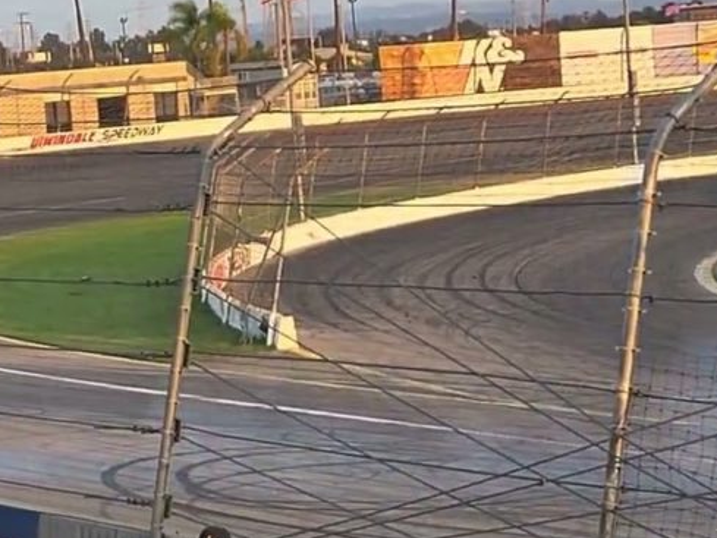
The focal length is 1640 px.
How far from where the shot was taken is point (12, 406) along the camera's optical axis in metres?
19.4

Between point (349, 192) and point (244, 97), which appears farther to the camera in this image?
point (244, 97)

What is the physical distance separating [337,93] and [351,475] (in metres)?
49.8

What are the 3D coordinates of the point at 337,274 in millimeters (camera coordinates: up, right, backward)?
(-104, -368, -29241)

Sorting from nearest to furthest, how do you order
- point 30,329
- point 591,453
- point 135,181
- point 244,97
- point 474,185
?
point 591,453 < point 30,329 < point 474,185 < point 135,181 < point 244,97

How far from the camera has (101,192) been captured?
45.3 m

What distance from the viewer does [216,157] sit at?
27.0 ft

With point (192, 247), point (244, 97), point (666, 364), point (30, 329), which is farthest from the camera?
point (244, 97)

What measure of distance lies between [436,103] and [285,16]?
7.04 meters

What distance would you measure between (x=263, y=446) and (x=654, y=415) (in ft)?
12.5

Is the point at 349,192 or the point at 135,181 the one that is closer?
the point at 349,192

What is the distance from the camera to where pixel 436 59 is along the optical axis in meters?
61.0

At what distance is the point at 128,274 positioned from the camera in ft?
98.3

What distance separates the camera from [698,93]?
255 inches

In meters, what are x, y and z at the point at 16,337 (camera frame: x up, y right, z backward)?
(-1.02, -5.06, -24.00)

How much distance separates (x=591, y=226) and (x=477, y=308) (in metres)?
8.52

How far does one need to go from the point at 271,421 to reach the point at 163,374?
159 inches

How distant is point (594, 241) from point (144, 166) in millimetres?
18826

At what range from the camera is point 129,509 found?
14258mm

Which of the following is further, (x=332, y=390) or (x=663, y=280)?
(x=663, y=280)

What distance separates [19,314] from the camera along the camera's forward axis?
26551mm

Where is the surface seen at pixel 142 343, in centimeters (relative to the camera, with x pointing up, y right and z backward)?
(-104, -299, -2261)

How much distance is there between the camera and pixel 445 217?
113 feet
